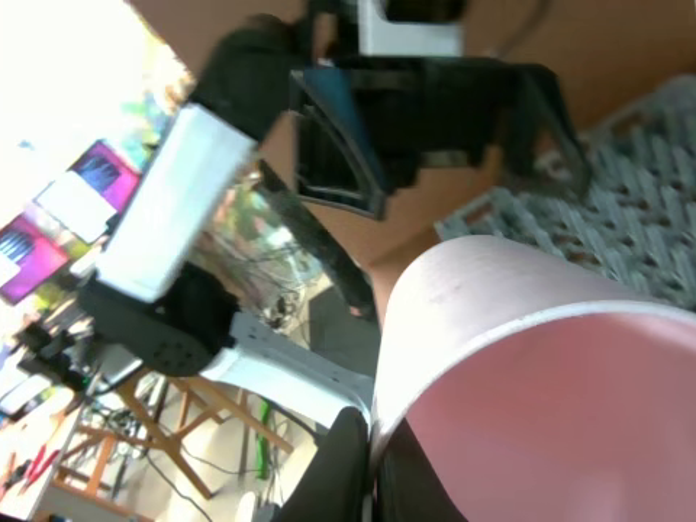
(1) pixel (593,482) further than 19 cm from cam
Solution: No.
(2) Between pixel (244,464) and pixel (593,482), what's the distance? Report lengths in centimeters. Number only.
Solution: 222
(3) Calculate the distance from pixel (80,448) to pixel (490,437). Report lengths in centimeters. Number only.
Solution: 278
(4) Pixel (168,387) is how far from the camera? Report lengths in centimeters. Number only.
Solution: 239
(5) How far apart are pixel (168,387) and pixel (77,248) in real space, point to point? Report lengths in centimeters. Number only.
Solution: 91
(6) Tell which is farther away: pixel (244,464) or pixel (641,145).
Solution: pixel (244,464)
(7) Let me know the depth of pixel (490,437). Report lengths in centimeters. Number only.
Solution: 14
